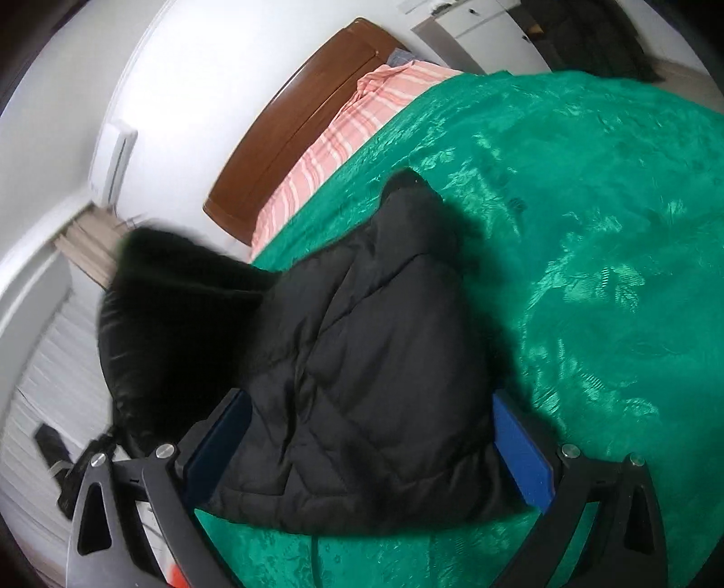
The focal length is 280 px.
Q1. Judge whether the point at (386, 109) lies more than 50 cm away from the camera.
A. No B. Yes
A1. B

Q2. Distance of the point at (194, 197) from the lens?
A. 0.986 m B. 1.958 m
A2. B

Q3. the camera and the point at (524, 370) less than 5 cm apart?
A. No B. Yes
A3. A

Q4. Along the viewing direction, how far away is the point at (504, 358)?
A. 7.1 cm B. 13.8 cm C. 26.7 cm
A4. B

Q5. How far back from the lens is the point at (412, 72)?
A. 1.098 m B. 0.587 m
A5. A

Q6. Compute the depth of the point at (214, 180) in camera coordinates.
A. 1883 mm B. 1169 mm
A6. A

